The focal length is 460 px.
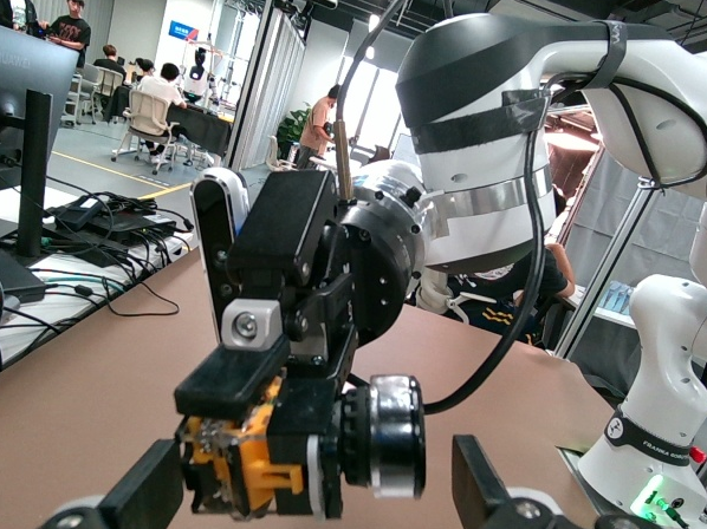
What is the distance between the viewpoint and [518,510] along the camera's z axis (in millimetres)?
104

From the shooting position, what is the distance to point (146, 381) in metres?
0.71

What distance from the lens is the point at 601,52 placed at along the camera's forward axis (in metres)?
0.33

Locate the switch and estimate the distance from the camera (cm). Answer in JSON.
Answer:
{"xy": [251, 463], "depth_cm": 15.1}

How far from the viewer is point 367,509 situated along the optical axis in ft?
1.99

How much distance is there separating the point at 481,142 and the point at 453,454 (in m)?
0.24

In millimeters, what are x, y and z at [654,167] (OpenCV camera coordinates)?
(254, -82, 388)

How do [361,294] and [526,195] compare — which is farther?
[526,195]

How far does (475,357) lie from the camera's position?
129.0 centimetres

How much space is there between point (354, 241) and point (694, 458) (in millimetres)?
866

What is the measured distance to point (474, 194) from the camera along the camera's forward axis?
0.34m

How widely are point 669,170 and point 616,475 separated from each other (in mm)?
646

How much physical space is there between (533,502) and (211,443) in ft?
0.33

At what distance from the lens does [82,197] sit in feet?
4.09

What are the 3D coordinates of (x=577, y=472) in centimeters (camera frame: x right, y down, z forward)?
(43.0, 40.1, 87.0)

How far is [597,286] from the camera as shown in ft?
5.66

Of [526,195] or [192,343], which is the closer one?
[526,195]

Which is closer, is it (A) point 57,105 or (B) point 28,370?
(B) point 28,370
